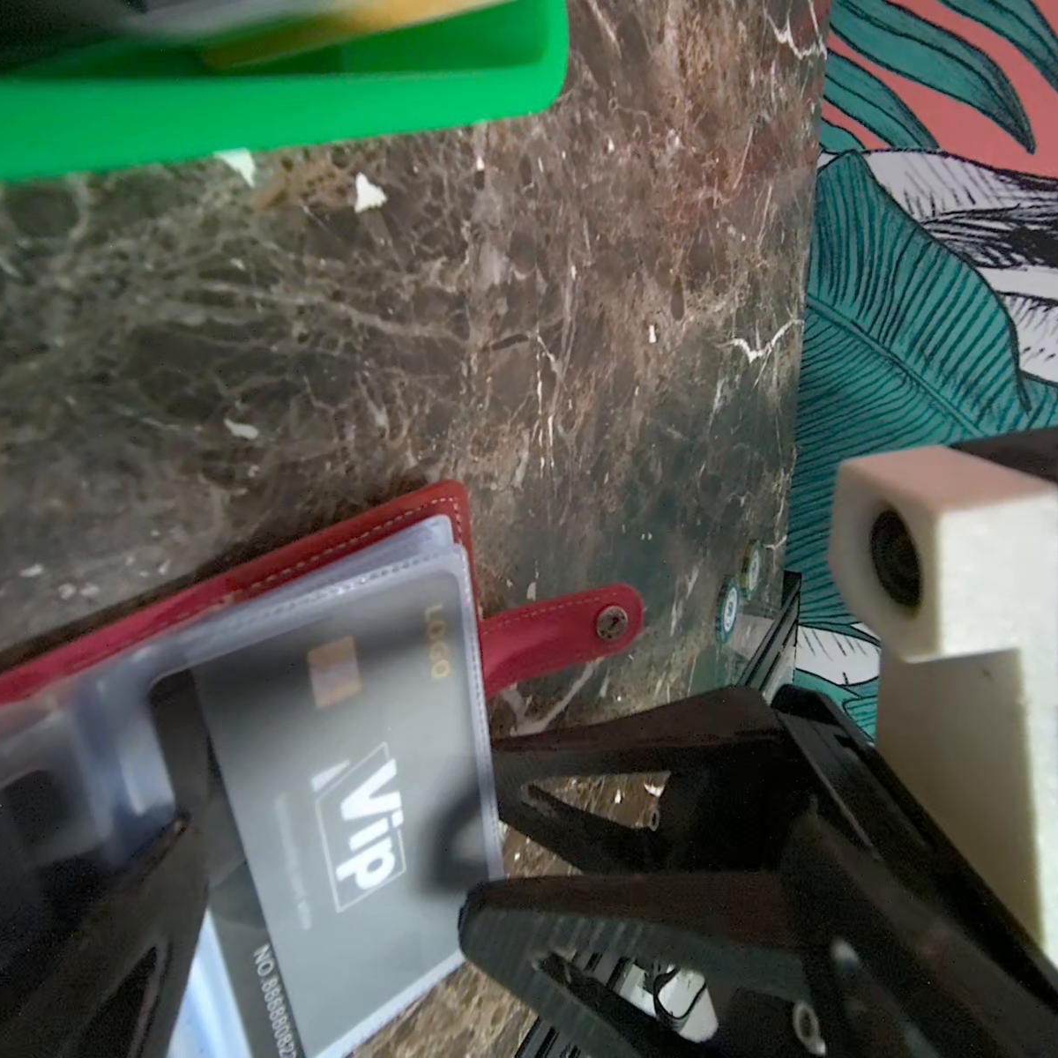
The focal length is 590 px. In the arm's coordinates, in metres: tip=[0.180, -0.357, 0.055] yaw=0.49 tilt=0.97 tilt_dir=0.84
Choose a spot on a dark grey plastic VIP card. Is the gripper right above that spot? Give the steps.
Dark grey plastic VIP card: pixel (342, 707)
Going straight down, the gripper lands at: (350, 784)
Gap right in the image ≈ -0.001 m
Gap up in the image ≈ 0.015 m
Image right, in the arm's axes = (cos(yaw), sin(yaw)) = (cos(0.49), sin(0.49)) = (0.882, 0.471)
Image up, in the arm's axes = (-sin(yaw), cos(yaw)) = (-0.471, 0.882)
Move = gap right * image right + gap up * image up = -0.001 * (0.882, 0.471) + 0.015 * (-0.471, 0.882) = (-0.008, 0.013) m
New position = tip + move = (0.180, -0.357) + (-0.008, 0.013) = (0.172, -0.344) m
Distance to move = sqrt((-0.008)^2 + 0.013^2) = 0.015 m
Lined up (within 0.02 m)? 0.015 < 0.02, so yes
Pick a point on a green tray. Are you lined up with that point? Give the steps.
Green tray: pixel (119, 104)
Going straight down, the gripper lands at: (350, 784)
Gap right in the image ≈ -0.043 m
Gap up in the image ≈ 0.087 m
Image right, in the arm's axes = (cos(yaw), sin(yaw)) = (cos(0.49), sin(0.49)) = (0.882, 0.471)
Image up, in the arm's axes = (-sin(yaw), cos(yaw)) = (-0.471, 0.882)
Move = gap right * image right + gap up * image up = -0.043 * (0.882, 0.471) + 0.087 * (-0.471, 0.882) = (-0.079, 0.056) m
New position = tip + move = (0.180, -0.357) + (-0.079, 0.056) = (0.101, -0.301) m
Distance to move = sqrt((-0.079)^2 + 0.056^2) = 0.097 m
Lined up (within 0.02 m)? 0.097 >= 0.02, so no
